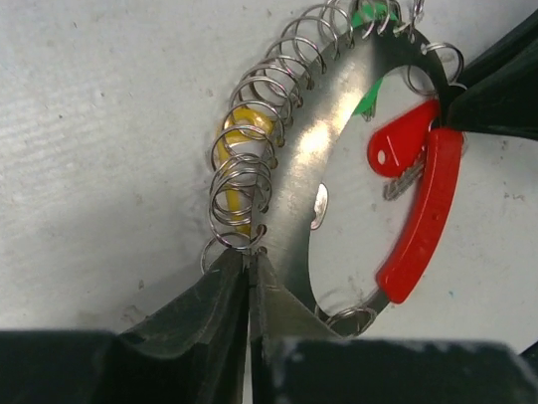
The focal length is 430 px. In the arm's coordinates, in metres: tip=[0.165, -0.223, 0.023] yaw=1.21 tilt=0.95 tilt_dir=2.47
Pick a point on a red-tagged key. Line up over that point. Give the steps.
Red-tagged key: at (396, 141)
Where the gripper would land: (233, 254)
Gap right in the image ~ 0.071 m
Gap up in the image ~ 0.047 m
Image right, in the arm's axes = (cos(yaw), sin(yaw)) = (cos(1.21), sin(1.21)) = (0.353, 0.936)
Image up, in the arm's axes = (-sin(yaw), cos(yaw)) = (-0.936, 0.353)
Move = gap right * image right + gap up * image up = 0.071 * (0.353, 0.936) + 0.047 * (-0.936, 0.353) = (-0.019, 0.083) m
Goal = tip + move = (0.165, -0.223) + (-0.019, 0.083) = (0.146, -0.140) m
Distance to move = sqrt((-0.019)**2 + 0.083**2) = 0.085 m
Already lined up (within 0.02 m)? 0.085 >= 0.02, so no
